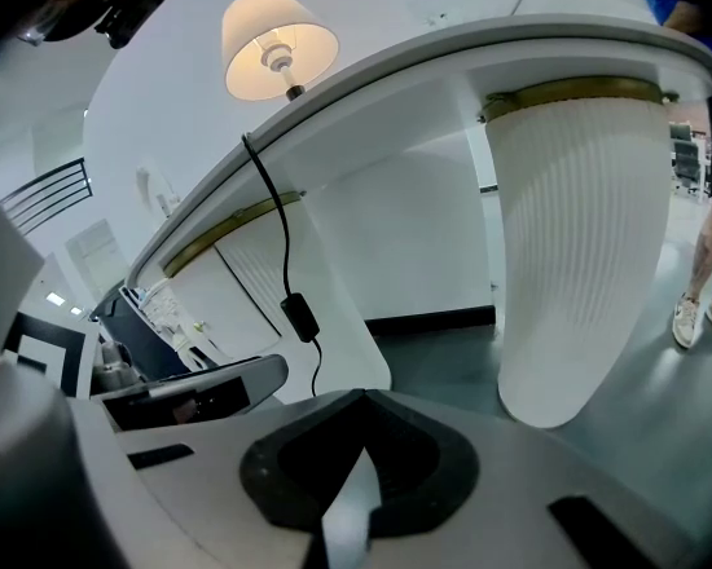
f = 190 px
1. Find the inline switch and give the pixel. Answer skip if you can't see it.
(297,318)
